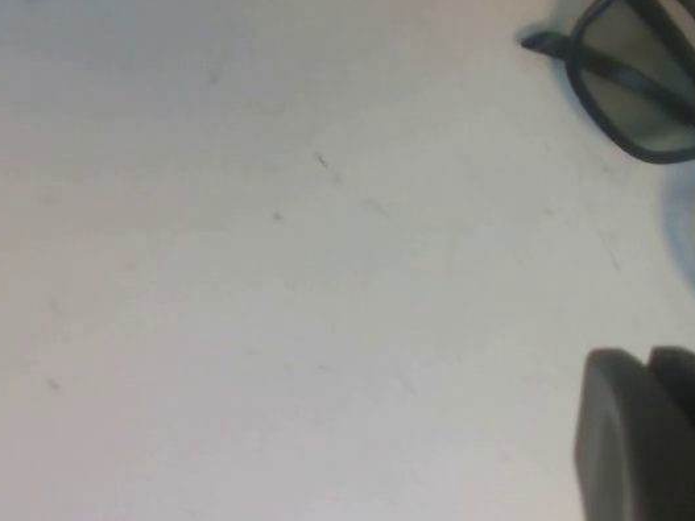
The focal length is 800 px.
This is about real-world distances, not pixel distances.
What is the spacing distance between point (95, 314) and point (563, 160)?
0.17 meters

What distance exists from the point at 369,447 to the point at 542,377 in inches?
2.53

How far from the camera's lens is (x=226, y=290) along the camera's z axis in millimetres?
272

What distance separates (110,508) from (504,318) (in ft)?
0.48

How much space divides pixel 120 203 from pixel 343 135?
0.08 meters

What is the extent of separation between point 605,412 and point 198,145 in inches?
7.77

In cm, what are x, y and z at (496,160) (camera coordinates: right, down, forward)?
(5.2, -3.5, 28.2)

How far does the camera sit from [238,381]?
268 millimetres

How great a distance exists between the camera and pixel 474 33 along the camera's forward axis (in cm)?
28.4

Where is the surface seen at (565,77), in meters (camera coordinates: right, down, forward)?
(0.077, -0.065, 0.285)

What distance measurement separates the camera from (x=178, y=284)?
271 mm

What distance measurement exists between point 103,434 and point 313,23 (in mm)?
157

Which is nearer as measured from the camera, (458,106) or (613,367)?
(613,367)

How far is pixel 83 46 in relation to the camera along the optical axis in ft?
0.91

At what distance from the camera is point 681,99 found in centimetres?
28.0

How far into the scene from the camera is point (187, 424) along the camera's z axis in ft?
0.88

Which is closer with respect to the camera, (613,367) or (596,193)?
(613,367)

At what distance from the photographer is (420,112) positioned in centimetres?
28.1

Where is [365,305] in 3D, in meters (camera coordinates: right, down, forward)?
(0.006, 0.015, 0.275)

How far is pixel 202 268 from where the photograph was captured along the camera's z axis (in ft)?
0.89

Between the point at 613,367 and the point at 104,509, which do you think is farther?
the point at 104,509
